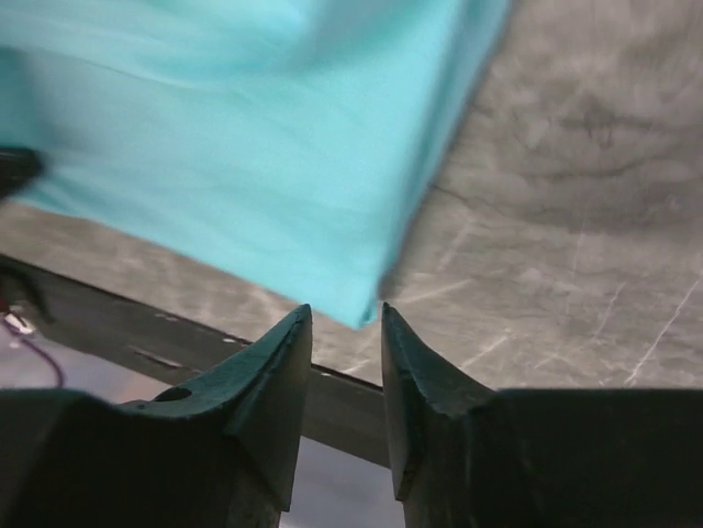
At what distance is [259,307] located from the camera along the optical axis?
27.9 cm

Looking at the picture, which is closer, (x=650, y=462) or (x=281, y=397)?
(x=650, y=462)

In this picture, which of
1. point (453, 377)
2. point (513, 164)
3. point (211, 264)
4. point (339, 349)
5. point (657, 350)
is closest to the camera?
point (453, 377)

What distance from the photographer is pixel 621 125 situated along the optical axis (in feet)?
0.438

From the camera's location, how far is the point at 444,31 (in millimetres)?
125

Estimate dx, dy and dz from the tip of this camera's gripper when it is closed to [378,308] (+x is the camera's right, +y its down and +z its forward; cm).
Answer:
(1.5, 0.7, 8.6)

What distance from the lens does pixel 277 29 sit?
0.455 ft

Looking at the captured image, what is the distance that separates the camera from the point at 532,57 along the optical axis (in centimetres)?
13.0

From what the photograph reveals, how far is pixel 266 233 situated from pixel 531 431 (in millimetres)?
190

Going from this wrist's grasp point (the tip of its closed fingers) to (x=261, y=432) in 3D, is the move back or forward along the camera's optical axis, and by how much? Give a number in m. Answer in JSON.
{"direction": "back", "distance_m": 0.075}

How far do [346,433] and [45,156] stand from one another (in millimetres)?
282

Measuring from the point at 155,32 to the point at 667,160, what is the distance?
181mm

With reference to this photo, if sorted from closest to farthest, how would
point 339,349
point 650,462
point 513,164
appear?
1. point 650,462
2. point 513,164
3. point 339,349

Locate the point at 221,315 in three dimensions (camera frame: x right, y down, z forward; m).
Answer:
(-0.098, 0.037, 0.304)

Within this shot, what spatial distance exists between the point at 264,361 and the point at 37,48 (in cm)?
18.3

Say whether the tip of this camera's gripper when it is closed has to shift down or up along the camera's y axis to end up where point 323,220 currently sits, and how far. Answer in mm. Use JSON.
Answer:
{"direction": "up", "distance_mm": 37}

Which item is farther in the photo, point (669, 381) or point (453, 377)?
point (669, 381)

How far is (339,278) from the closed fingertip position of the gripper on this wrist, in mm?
65

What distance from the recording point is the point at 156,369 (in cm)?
40.2

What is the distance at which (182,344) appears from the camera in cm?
35.4

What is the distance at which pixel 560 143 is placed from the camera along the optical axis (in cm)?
14.4

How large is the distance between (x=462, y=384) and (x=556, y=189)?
0.104 metres

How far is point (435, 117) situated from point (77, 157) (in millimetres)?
183

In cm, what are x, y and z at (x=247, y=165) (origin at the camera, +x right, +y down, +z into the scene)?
(-4.8, -4.1, 18.5)

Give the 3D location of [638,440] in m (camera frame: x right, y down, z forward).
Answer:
(0.020, 0.013, 0.031)

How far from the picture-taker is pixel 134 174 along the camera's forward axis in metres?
0.212

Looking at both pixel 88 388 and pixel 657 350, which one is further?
pixel 88 388
